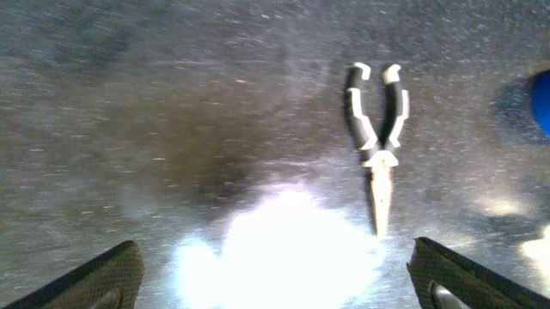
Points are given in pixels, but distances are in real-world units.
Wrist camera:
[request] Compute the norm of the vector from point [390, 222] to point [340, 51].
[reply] It's about 0.177 m.
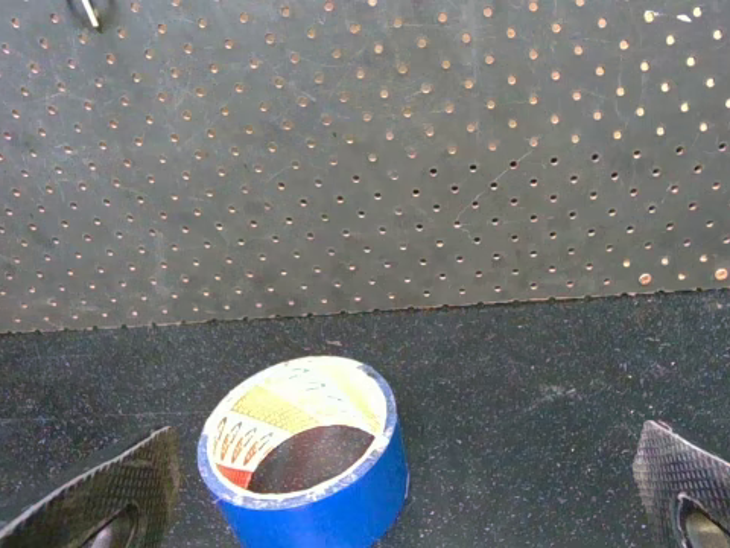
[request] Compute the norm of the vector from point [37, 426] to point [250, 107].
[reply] It's about 0.245 m.
